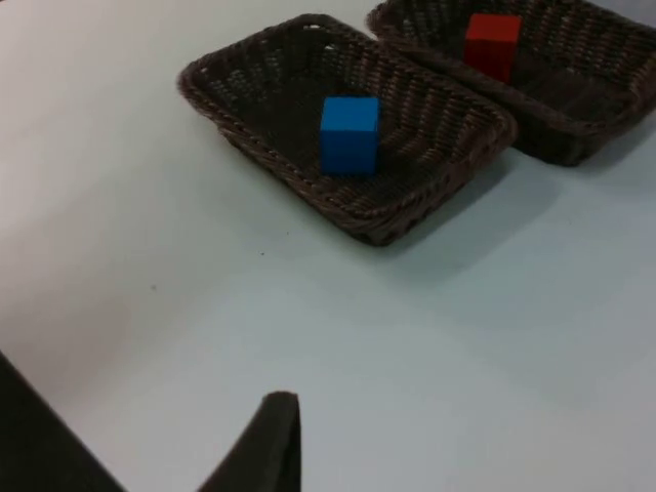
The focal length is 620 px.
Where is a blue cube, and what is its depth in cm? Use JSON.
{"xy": [350, 122], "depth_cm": 54.5}
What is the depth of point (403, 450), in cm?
41.2
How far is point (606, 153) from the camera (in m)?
0.60
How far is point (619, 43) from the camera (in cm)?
63.4
